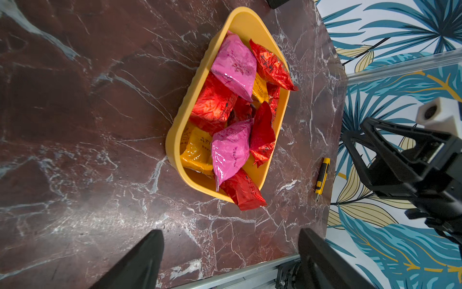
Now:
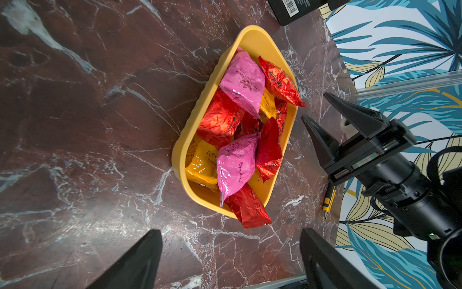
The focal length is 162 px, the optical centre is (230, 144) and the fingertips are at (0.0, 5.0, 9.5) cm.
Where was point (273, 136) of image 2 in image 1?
[266, 121]
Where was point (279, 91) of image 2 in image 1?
[271, 76]
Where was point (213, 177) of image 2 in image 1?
[208, 163]
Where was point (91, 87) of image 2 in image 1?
[76, 74]
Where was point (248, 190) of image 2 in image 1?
[243, 175]
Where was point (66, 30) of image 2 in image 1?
[44, 12]
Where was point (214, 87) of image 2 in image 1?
[205, 72]
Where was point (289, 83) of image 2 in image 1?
[280, 67]
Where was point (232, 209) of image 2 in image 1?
[228, 193]
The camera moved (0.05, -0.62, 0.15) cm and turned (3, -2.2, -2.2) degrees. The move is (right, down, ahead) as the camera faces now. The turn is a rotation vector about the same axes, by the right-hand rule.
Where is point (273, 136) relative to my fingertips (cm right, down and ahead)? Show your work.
Same point in image 1: (266, 121)
Lens distortion: small
Corrected for the turn = (266, 121) rotated by (-3, 2.2, 2.2) degrees = (273, 131)
Disparity in y = 131 - 136 = -5 px, too small to triangulate
Estimated depth ≈ 20.5 cm
Right of the camera = (x - centre x) · depth / focal length = (273 - 230) · 20.5 / 162 = 5.4 cm
Down from the camera = (y - centre y) · depth / focal length = (136 - 144) · 20.5 / 162 = -1.0 cm
From the fingertips = (right, down, depth) - fingertips = (5.4, -1.0, 20.5) - (0.0, 5.0, 9.5) = (5.4, -6.0, 11.0) cm
Between the fingers? no
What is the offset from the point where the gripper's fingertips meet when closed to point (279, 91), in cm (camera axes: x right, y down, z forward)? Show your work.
Same point in image 1: (271, 76)
Lens distortion: small
Corrected for the turn = (271, 76) rotated by (-3, 2.2, 2.2) degrees = (279, 87)
Disparity in y = 87 - 91 = -4 px, too small to triangulate
Estimated depth ≈ 25.4 cm
Right of the camera ≈ 7.7 cm
Down from the camera ≈ -7.7 cm
From the fingertips = (right, down, depth) - fingertips = (7.7, -7.7, 25.4) - (0.0, 5.0, 9.5) = (7.7, -12.7, 15.9) cm
Between the fingers? no
